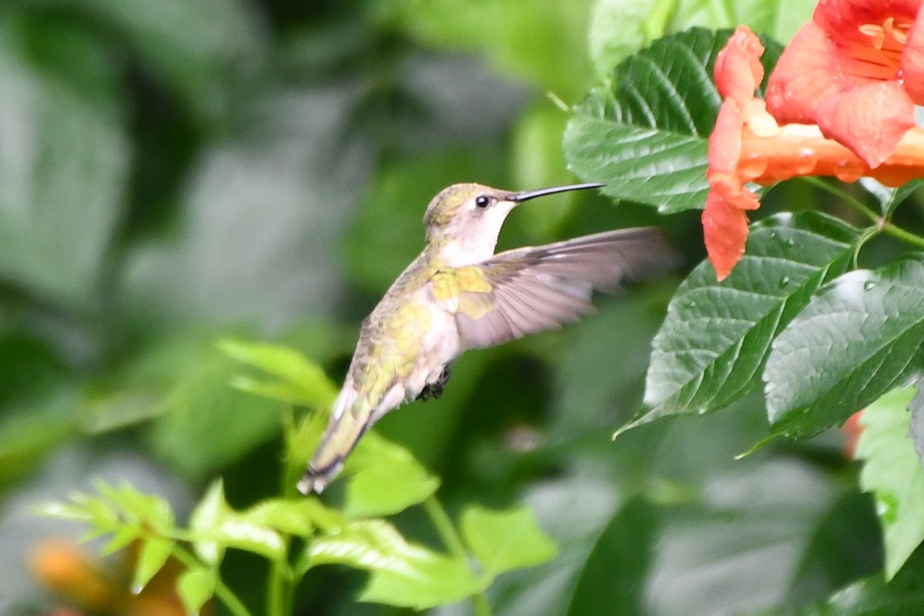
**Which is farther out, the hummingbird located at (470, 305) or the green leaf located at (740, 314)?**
The hummingbird

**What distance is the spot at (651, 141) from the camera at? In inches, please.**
14.6in

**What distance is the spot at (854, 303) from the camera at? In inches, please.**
12.9in

